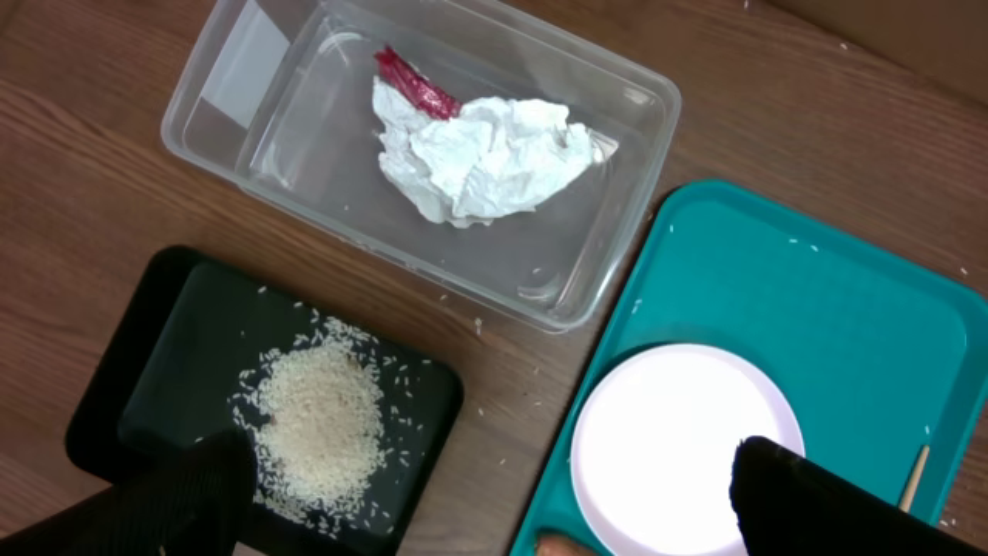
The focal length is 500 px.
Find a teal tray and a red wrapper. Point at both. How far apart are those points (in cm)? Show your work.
Teal tray: pixel (757, 283), depth ~ 42.6 cm
Red wrapper: pixel (426, 98), depth ~ 39.1 cm
Gap in the image plane ~ 31.2 cm
Depth gap = 42.6 - 39.1 = 3.5 cm
Straight-line distance = sqrt(gap in the image plane**2 + depth gap**2) = sqrt(31.2**2 + 3.5**2) = 31.4 cm
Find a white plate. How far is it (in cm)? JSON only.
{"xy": [684, 400], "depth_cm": 41.6}
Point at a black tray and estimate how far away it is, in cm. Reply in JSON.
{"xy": [201, 323], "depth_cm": 42.3}
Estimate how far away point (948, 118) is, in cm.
44.0
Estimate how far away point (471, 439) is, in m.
0.420
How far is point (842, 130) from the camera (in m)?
0.439
